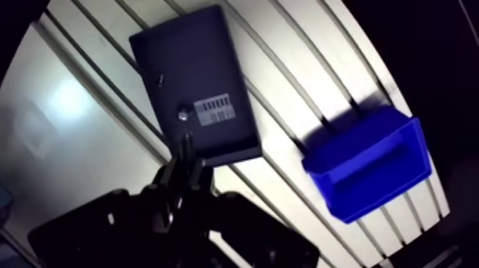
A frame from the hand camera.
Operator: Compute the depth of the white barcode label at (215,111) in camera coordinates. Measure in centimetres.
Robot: 37.5 centimetres.
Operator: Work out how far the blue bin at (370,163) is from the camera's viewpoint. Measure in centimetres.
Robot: 40.2 centimetres.
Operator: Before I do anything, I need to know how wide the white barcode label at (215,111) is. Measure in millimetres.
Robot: 35 millimetres.
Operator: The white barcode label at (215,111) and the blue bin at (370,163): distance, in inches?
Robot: 10.1 inches.
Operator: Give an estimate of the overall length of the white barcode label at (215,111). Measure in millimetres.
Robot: 50 millimetres.
